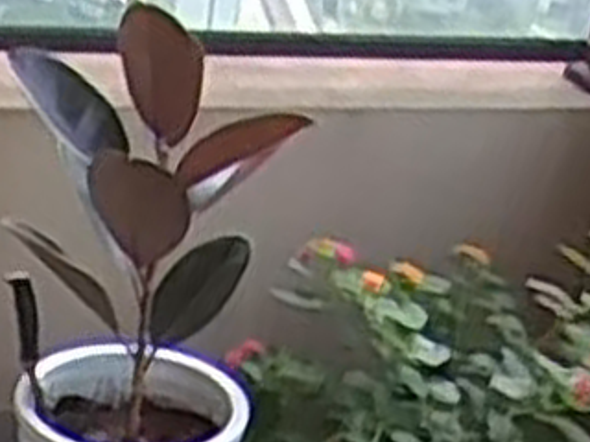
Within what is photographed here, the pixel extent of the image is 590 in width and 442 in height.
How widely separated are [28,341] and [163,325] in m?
0.15

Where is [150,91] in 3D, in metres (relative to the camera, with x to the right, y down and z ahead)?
(-0.149, -0.134, 1.521)

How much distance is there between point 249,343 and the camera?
5.419 feet

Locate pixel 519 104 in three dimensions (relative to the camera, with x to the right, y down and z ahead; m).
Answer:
(0.237, -0.125, 1.627)

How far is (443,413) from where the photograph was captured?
61.94 inches

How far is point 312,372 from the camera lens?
164.0 centimetres

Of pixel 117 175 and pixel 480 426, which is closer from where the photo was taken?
pixel 117 175

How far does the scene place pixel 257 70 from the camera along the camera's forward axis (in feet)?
5.33

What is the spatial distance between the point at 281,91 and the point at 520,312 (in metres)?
0.35

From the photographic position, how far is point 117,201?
56.84 inches

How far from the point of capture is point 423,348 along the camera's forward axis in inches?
60.12

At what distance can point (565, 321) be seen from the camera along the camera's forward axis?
1.58 meters

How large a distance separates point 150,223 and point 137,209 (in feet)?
0.08

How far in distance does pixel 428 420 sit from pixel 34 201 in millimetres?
495

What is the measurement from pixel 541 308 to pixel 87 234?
1.578 feet

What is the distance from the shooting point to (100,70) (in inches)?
60.97

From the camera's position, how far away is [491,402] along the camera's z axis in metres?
1.53

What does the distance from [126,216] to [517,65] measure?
17.52 inches

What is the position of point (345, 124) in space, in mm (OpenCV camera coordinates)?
(55, -107, 1660)

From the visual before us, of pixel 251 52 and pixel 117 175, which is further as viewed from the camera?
pixel 251 52
